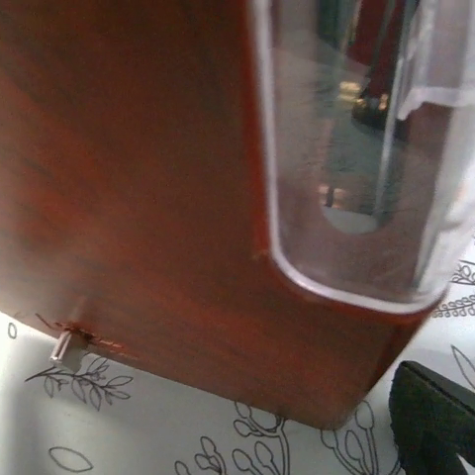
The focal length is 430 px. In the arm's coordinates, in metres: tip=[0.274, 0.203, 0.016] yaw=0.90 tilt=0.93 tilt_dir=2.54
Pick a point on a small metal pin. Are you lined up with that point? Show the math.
Small metal pin: pixel (66, 355)
Spot straight below the gripper: (183, 392)
Gap right in the image ~ -0.031 m
Gap up in the image ~ 0.010 m
Image right, in the arm's axes = (cos(yaw), sin(yaw)) = (cos(0.90), sin(0.90)) = (0.622, 0.783)
Image up, in the arm's axes = (-sin(yaw), cos(yaw)) = (-0.783, 0.622)
Move = gap right * image right + gap up * image up = -0.031 * (0.622, 0.783) + 0.010 * (-0.783, 0.622) = (-0.027, -0.018) m
Goal = tip + move = (0.274, 0.203) + (-0.027, -0.018) = (0.247, 0.185) m
Distance to move = sqrt((-0.027)**2 + (-0.018)**2) = 0.032 m
Lined up (within 0.02 m)? 0.032 >= 0.02, so no
